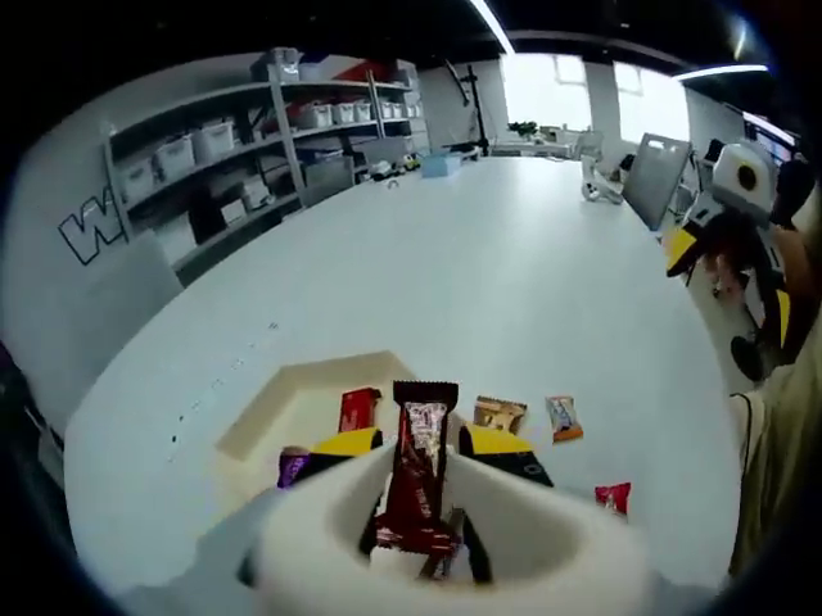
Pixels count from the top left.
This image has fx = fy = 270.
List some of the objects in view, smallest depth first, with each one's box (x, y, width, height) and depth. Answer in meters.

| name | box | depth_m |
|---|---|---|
| purple wrapped candy | [276, 445, 34, 44] | 0.173 |
| beige hexagonal tray | [217, 350, 198, 165] | 0.234 |
| blue box | [421, 154, 41, 24] | 1.048 |
| gray office chair | [302, 157, 52, 51] | 1.972 |
| white plastic bin | [298, 104, 35, 24] | 2.070 |
| white plastic bin | [333, 103, 21, 21] | 2.253 |
| white plastic bin | [353, 100, 19, 22] | 2.484 |
| green potted plant | [507, 122, 31, 18] | 2.791 |
| white plastic bin | [392, 103, 13, 16] | 3.058 |

